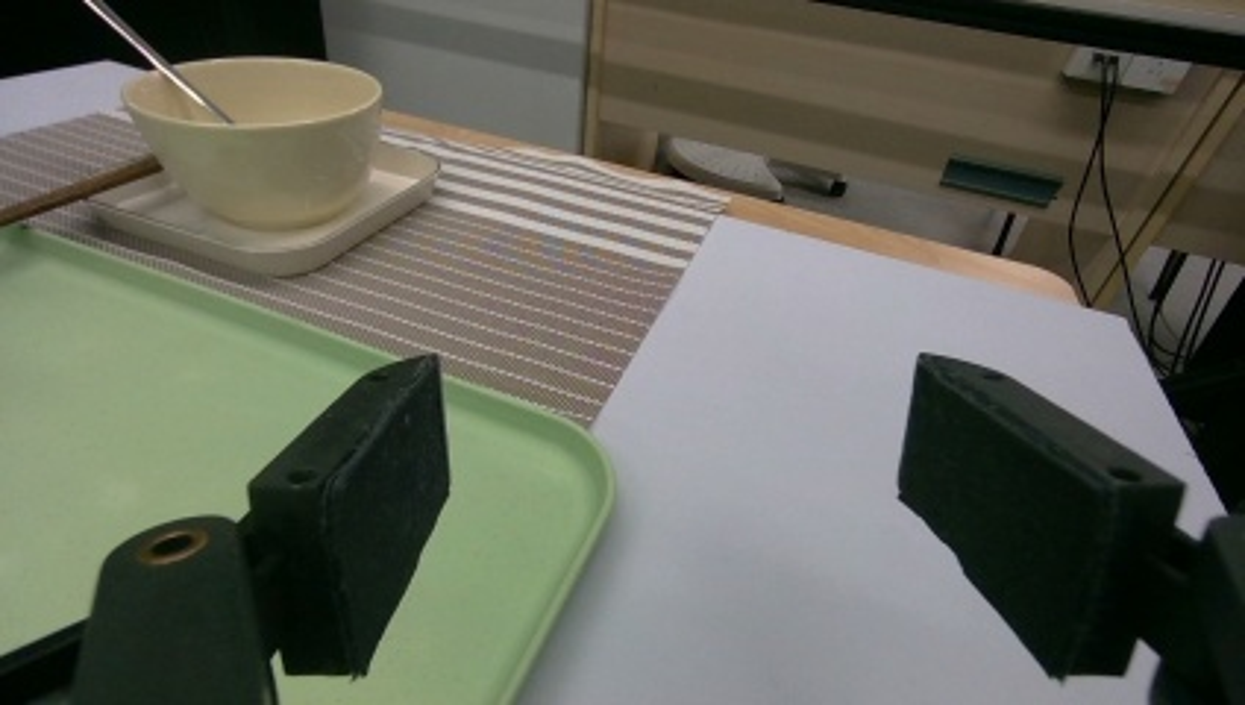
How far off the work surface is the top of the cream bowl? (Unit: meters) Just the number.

0.068

